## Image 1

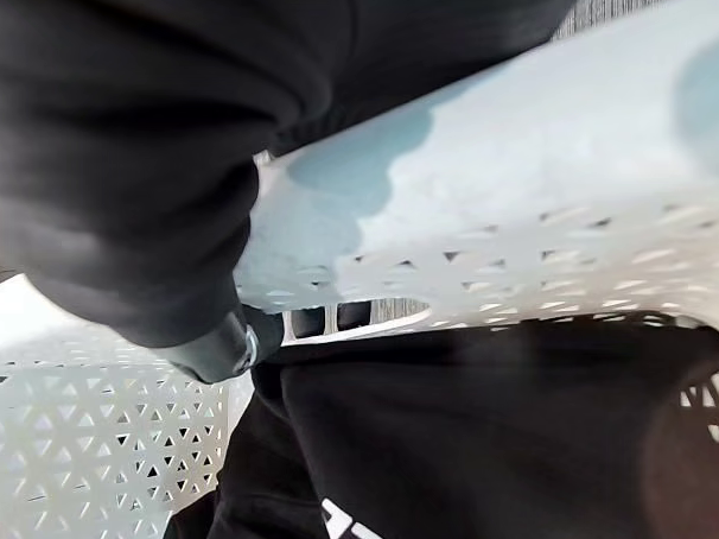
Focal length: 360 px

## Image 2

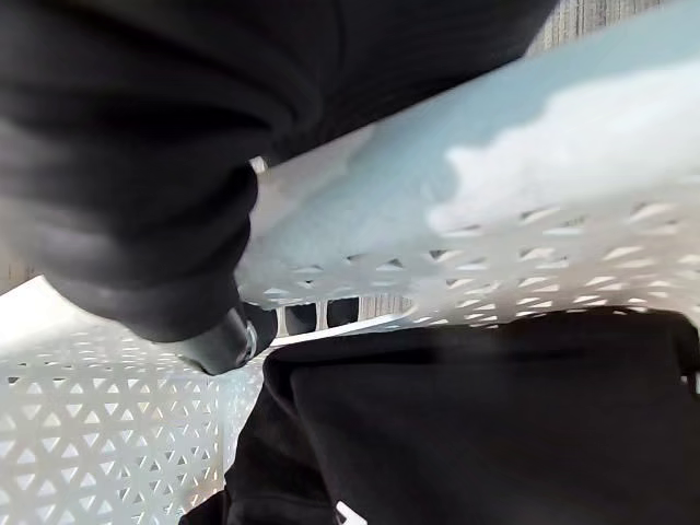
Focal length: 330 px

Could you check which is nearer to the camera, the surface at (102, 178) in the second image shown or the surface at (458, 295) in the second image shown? surface at (102, 178) in the second image shown
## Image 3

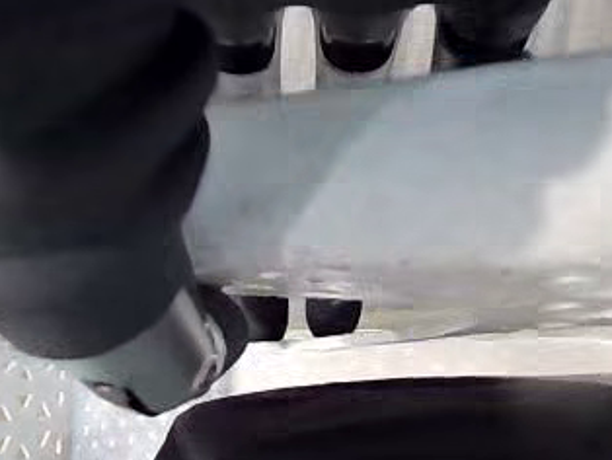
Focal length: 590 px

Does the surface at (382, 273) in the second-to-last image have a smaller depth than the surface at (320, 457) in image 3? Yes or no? Yes
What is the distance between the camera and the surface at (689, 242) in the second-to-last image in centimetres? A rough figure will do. 7
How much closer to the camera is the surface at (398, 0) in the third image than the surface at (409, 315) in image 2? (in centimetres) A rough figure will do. 4
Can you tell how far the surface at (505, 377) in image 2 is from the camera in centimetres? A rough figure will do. 13
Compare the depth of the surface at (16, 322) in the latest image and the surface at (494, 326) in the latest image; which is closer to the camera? surface at (16, 322) in the latest image
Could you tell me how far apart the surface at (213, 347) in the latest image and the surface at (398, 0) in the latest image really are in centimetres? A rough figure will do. 6
